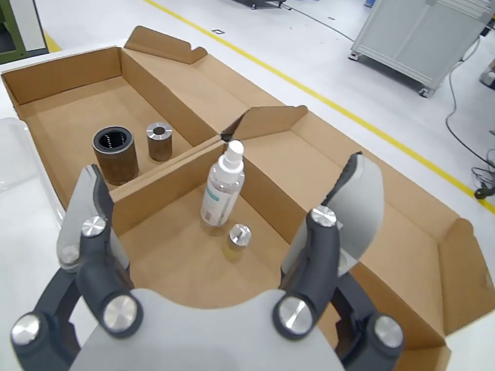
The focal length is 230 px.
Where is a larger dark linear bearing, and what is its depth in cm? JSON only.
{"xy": [114, 144], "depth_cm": 32.2}
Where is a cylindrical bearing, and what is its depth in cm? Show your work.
Position in the image: (160, 132)
Edge pixels: (147, 141), (172, 141)
Size in pixels = 172 - 147 = 25 px
Actual size: about 3.6 cm
Distance = focal length * actual size / size in pixels = 230 * 3.6 / 25 = 33.1 cm
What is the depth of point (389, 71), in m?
2.739
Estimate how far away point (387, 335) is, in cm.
6.3
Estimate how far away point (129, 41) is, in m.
0.481
